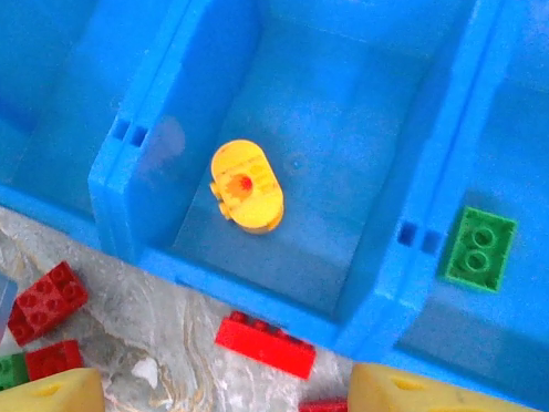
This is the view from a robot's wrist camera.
In standard pixel coordinates, does the small red plastic brick at (246, 336) have a larger x-coordinate than the green brick at (475, 261)?
no
Turn the image a quarter turn anticlockwise: which of the green brick at (475, 261) or the small red plastic brick at (246, 336) is then nearer the right-hand edge?
the small red plastic brick
Pulling a blind down over this picture from the top, which disappears first: the green brick at (475, 261) or the small red plastic brick at (246, 336)?
the green brick
Scanning the image right to left, which of the small red plastic brick at (246, 336) or the green brick at (475, 261) would the arm reach last?
the small red plastic brick
